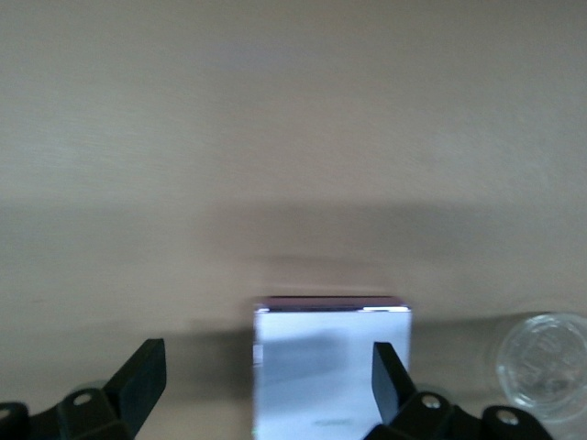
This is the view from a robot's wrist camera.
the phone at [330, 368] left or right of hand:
right
